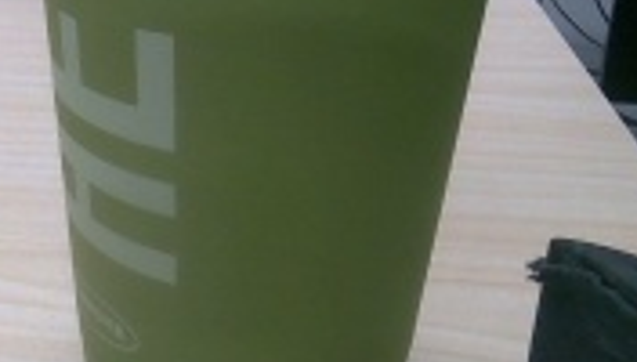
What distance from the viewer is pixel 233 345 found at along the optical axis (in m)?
0.131

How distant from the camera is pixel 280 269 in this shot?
0.124 metres

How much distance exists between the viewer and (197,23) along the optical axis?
10.2 centimetres

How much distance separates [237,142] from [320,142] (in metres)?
0.012

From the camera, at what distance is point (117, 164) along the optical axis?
11.7cm

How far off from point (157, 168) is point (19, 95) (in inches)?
8.28

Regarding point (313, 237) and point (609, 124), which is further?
point (609, 124)

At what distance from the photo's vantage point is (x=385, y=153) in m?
0.120

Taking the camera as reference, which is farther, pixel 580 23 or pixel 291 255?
pixel 580 23

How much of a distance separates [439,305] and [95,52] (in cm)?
13.2

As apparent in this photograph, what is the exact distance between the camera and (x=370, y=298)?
0.446 ft

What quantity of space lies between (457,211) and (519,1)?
0.207 m

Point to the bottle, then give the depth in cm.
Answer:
(273,121), 11.0 cm

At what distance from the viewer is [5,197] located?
238mm

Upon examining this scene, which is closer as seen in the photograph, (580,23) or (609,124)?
(609,124)

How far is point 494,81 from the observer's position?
1.121 ft

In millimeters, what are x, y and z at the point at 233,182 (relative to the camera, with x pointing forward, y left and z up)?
(115, 12, 0)

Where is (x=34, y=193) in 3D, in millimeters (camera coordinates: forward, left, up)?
(241, 91, -4)
